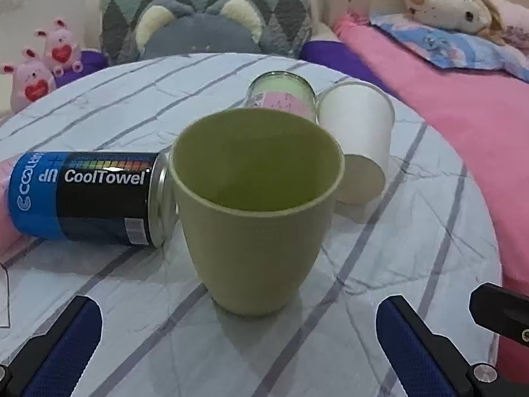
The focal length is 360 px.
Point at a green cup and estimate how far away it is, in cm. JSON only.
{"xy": [255, 176], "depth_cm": 19.7}
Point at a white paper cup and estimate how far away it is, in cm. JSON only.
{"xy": [354, 111], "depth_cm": 25.7}
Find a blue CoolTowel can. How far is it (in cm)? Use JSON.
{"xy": [86, 196], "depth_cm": 20.5}
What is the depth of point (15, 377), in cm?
6.5
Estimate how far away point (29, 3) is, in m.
1.003
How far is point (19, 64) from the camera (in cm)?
60.8
